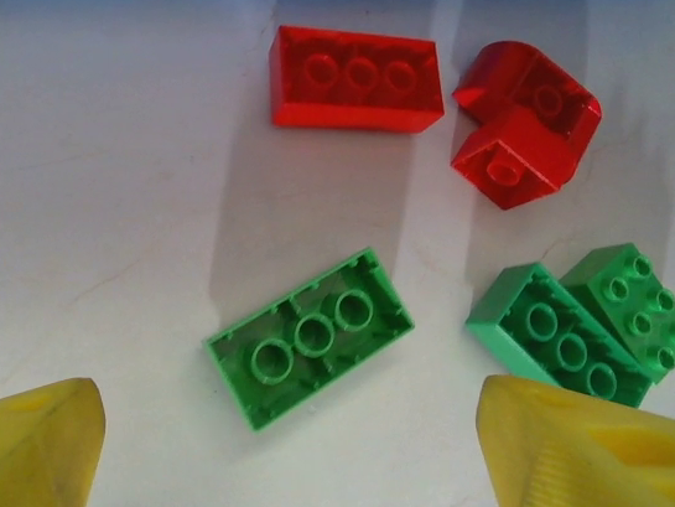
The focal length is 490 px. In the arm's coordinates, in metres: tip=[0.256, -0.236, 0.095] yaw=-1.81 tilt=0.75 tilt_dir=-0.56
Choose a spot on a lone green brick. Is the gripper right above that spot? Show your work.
Lone green brick: at (312, 337)
Spot straight below the gripper: (235, 382)
Error right in the image ≈ 0.026 m
Error up in the image ≈ 0.013 m
Image right, in the arm's axes = (cos(yaw), sin(yaw)) = (cos(-1.81), sin(-1.81)) = (-0.237, -0.972)
Image up, in the arm's axes = (-sin(yaw), cos(yaw)) = (0.972, -0.237)
Move = error right × image right + error up × image up = 0.026 × (-0.237, -0.972) + 0.013 × (0.972, -0.237) = (0.006, -0.028) m
New position = tip + move = (0.256, -0.236) + (0.006, -0.028) = (0.262, -0.264) m
Length of the move = √(0.006² + (-0.028)²) = 0.029 m
Lined up (within 0.02 m)? 0.029 ≥ 0.02, so no
